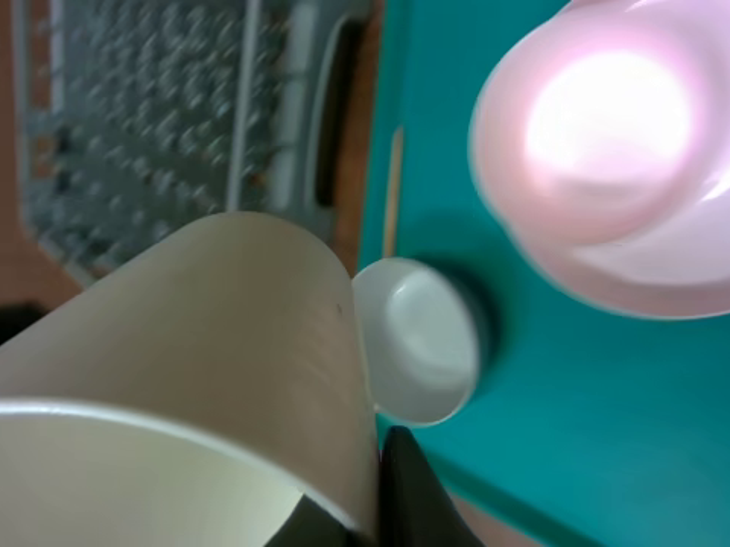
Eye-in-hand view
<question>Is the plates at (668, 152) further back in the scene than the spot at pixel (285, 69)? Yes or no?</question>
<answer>no</answer>
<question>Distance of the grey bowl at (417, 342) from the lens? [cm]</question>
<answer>39.6</answer>
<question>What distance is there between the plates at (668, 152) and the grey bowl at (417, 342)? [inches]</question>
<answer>8.6</answer>
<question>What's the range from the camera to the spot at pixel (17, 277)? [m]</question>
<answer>0.819</answer>
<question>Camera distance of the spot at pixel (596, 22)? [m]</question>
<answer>0.260</answer>
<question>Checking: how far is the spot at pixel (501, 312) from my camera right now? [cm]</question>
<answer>34.7</answer>
